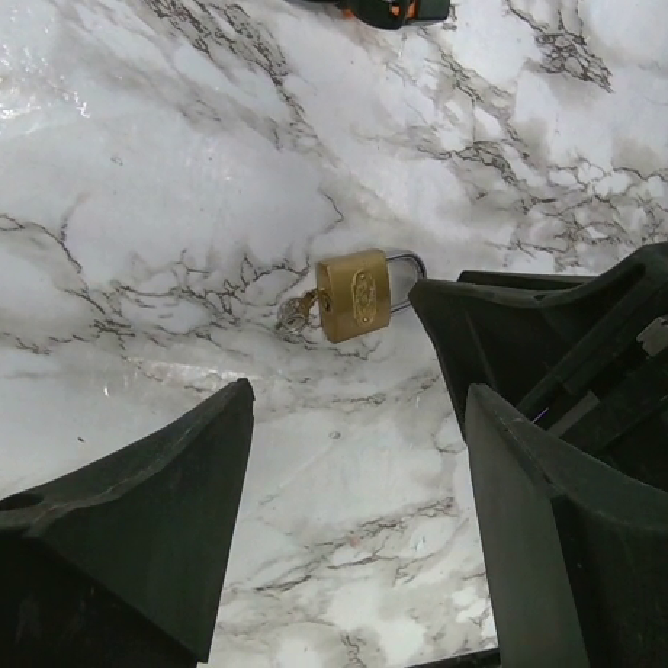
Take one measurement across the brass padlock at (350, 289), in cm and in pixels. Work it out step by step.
Physical span ~ 3.6 cm
Edge pixels: (342, 256), (362, 334)
Apparent span = sqrt((362 - 342)**2 + (334 - 256)**2) = 81 px
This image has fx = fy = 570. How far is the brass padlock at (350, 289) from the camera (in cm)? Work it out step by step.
Distance from the camera = focal length * physical span / apparent span = 570 * 3.6 / 81 = 25.3 cm
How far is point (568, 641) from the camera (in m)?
0.072
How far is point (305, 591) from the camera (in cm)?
29.6
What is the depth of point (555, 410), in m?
0.188
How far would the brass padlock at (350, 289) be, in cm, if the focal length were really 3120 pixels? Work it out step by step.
Distance from the camera = focal length * physical span / apparent span = 3120 * 3.6 / 81 = 138.7 cm
